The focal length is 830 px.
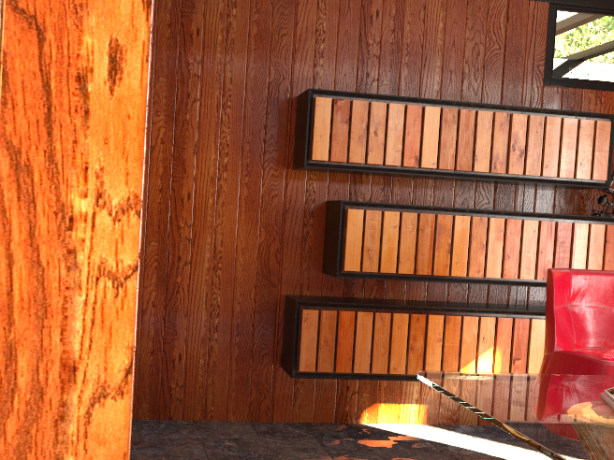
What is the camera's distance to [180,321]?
170 inches

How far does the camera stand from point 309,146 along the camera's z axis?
13.6ft

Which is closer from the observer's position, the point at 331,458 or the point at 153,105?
the point at 331,458

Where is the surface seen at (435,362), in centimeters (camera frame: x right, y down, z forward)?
(66, 68, 428)

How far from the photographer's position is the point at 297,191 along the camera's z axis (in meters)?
4.42

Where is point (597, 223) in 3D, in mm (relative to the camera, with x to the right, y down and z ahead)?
(1535, -31, 4474)

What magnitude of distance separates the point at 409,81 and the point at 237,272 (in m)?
1.39

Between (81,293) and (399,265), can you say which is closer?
(81,293)

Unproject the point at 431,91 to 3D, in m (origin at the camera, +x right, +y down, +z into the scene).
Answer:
(0.67, -0.75, 4.57)

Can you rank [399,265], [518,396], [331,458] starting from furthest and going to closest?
1. [399,265]
2. [331,458]
3. [518,396]

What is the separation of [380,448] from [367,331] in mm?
576

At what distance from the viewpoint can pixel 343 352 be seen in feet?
13.7

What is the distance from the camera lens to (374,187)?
4.51 metres

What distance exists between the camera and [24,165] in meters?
0.85

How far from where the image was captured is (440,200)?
4592mm

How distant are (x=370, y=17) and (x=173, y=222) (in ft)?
4.98

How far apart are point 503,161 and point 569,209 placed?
69cm

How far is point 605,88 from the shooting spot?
15.7 ft

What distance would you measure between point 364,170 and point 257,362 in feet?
3.82

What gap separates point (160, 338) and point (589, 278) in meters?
2.12

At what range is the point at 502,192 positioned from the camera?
4.67 meters

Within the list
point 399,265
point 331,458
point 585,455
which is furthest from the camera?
point 399,265
